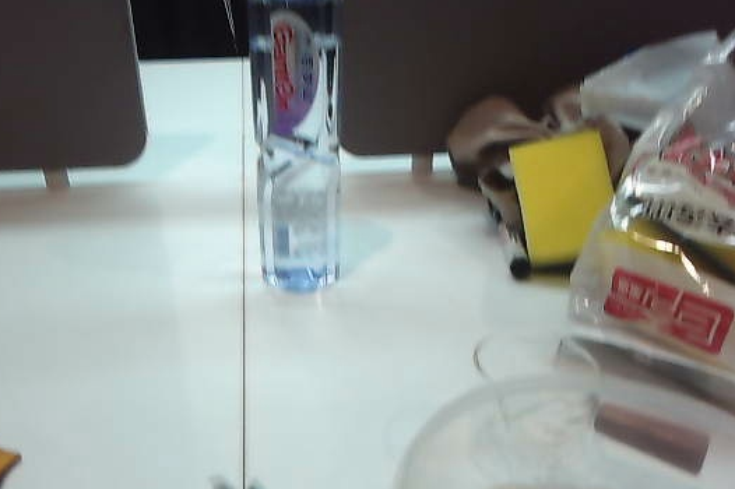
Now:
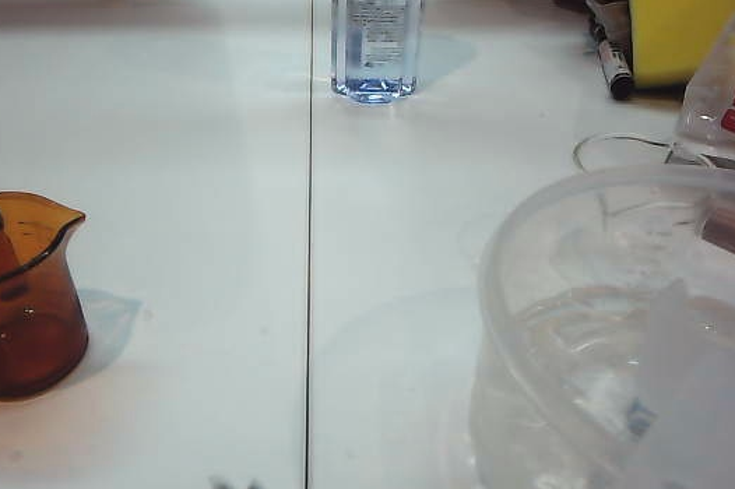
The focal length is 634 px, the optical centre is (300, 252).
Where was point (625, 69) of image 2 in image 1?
[521, 250]
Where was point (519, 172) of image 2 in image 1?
[436, 358]
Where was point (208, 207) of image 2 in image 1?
[146, 414]
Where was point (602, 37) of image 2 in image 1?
[500, 219]
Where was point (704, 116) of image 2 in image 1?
[589, 303]
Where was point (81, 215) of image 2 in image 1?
[17, 457]
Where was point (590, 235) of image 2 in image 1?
[496, 438]
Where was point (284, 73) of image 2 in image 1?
[218, 264]
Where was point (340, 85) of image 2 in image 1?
[270, 275]
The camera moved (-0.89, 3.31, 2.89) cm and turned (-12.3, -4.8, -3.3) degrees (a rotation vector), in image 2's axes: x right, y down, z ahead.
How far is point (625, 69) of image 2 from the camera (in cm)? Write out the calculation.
Match in image 1: (521, 250)
Lens distortion: small
Corrected for the turn = (521, 250) rotated by (12.3, 4.8, 3.3) degrees = (592, 124)
Parallax in y = 124 - 69 = 55 px
Pixels from centre = 124 - 252 = -128 px
Depth = (focal length * move down - pixels from centre * move ahead) / parallax = (634 * 3.31 - (-128) * 2.89) / 55 = (2098.54 - (-369.92)) / 55 = 2468.46 / 55 = 44.9 cm
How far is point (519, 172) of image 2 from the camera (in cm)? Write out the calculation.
Match in image 1: (436, 358)
Lens distortion: small
Corrected for the turn = (436, 358) rotated by (12.3, 4.8, 3.3) degrees = (488, 231)
Parallax in y = 231 - 172 = 59 px
Pixels from centre = 231 - 252 = -21 px
Depth = (focal length * move down - pixels from centre * move ahead) / parallax = (634 * 3.31 - (-21) * 2.89) / 59 = (2098.54 - (-60.69)) / 59 = 2159.23 / 59 = 36.6 cm
